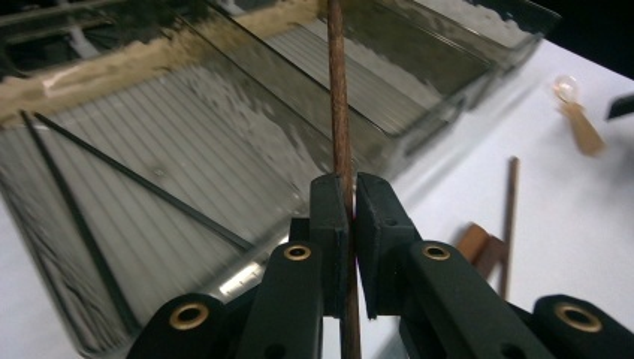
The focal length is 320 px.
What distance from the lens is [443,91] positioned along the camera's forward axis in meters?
0.360

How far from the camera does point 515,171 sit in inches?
12.46

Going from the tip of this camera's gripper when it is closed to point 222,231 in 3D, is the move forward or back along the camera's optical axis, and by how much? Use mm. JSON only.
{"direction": "forward", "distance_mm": 121}

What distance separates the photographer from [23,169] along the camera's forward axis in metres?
0.242

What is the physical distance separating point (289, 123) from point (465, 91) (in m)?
0.155

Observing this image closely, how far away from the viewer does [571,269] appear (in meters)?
0.256

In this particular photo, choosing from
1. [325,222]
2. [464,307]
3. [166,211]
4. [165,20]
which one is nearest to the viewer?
[464,307]

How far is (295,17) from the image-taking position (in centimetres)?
42.2

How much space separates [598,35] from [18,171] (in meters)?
0.803

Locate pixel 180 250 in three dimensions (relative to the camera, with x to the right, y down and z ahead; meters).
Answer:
(-0.093, 0.050, 0.223)

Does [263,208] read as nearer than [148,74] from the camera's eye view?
Yes

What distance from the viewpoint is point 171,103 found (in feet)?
1.007

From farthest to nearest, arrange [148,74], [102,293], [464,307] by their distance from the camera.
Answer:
1. [148,74]
2. [102,293]
3. [464,307]

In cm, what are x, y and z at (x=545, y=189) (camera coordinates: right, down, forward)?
(22.0, 1.0, 30.8)

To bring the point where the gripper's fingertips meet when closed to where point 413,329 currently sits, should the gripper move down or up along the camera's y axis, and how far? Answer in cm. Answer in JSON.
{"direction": "down", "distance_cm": 2.5}

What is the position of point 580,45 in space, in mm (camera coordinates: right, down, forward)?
(467, -235, 565)

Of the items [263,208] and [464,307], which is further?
[263,208]

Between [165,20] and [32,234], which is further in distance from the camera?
[165,20]

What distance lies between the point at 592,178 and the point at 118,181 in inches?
17.43

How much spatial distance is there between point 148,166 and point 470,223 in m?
0.269

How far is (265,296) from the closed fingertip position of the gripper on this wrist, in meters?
0.060

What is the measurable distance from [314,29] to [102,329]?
15.60 inches

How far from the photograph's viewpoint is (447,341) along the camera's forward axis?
0.173ft

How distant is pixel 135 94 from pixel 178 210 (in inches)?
5.63

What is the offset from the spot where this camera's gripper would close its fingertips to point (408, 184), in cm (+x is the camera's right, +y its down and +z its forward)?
(7.2, -0.1, 17.5)

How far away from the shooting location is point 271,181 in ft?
0.875

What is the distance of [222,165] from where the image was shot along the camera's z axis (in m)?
0.270
